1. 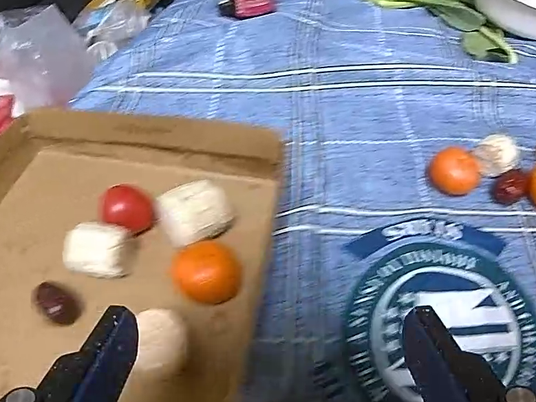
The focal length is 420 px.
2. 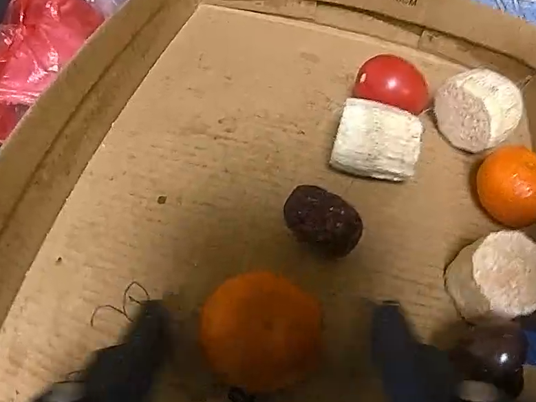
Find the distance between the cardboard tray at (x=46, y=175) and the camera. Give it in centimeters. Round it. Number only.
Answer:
14
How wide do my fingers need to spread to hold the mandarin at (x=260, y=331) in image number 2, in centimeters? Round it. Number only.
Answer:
3
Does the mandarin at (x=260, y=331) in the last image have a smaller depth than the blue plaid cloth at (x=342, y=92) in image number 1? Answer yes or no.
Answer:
yes
